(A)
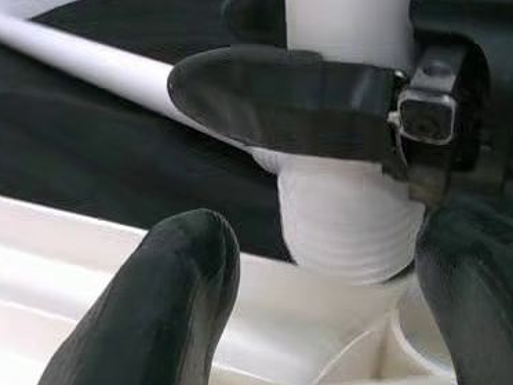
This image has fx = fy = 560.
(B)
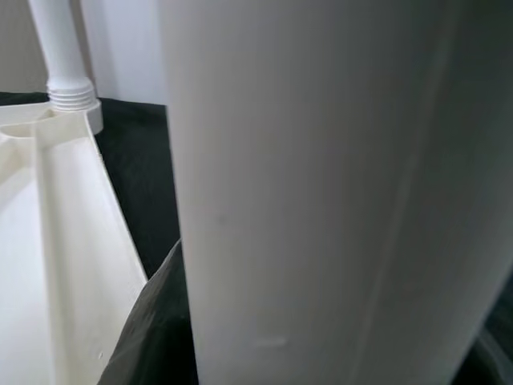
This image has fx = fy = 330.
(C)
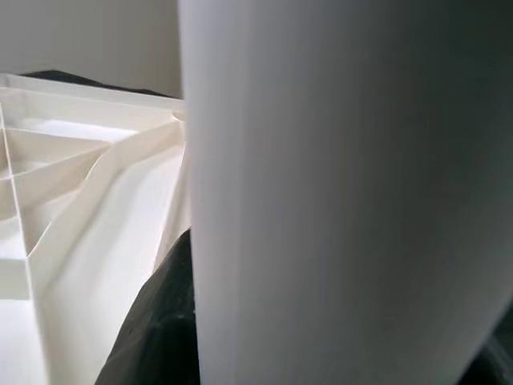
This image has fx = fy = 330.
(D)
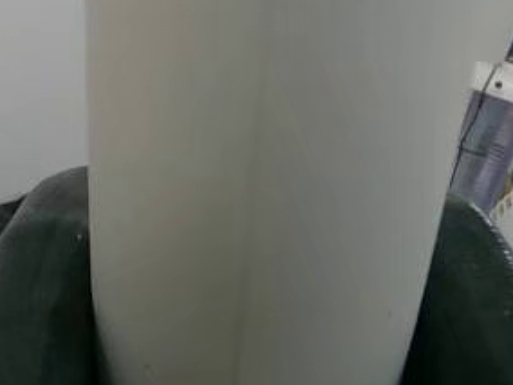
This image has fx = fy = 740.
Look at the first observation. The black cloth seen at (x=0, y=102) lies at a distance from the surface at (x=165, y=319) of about 42.1 centimeters.
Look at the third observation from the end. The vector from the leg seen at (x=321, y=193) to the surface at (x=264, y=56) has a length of 2.4 centimeters.
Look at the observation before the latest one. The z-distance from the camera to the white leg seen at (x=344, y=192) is 5.7 centimeters.
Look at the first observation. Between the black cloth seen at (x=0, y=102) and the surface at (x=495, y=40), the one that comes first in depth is the surface at (x=495, y=40).
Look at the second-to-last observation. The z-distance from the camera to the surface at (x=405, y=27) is 4.9 centimeters.
